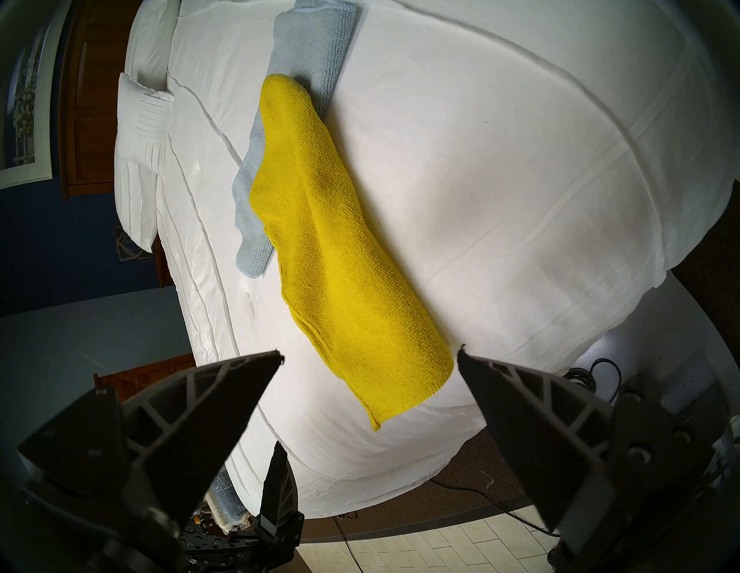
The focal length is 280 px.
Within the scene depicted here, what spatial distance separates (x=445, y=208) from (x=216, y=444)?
0.147 m

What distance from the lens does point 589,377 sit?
0.714 metres

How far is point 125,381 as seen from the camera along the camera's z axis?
4.741 feet

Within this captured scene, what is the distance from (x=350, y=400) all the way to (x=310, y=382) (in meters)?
0.055

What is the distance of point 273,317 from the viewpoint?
0.325 m

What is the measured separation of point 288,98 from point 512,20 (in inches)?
6.19

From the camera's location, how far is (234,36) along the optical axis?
37.4 centimetres

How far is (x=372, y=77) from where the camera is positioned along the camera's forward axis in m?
0.174

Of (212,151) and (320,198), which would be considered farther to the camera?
(212,151)

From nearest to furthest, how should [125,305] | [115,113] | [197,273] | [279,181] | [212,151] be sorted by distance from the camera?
[279,181] → [212,151] → [197,273] → [115,113] → [125,305]

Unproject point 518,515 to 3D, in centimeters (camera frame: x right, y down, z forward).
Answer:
(65.3, 101.1, 99.6)

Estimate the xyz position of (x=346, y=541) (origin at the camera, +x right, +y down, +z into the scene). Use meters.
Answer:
(-0.176, 2.331, 2.150)

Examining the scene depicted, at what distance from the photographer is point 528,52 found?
0.360 feet

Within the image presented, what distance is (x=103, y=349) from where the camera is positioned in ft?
6.074

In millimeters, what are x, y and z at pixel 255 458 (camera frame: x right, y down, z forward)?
(-195, 313, 455)

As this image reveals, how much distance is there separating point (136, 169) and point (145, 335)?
5.268 ft

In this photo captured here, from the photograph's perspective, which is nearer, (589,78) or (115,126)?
(589,78)

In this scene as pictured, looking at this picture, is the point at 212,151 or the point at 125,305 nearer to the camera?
the point at 212,151

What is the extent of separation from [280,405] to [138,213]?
144.1cm

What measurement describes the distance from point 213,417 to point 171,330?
272.0cm

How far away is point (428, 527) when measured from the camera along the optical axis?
1.405 m

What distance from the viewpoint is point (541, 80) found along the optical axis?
0.111 metres

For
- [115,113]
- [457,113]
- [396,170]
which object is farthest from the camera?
[115,113]
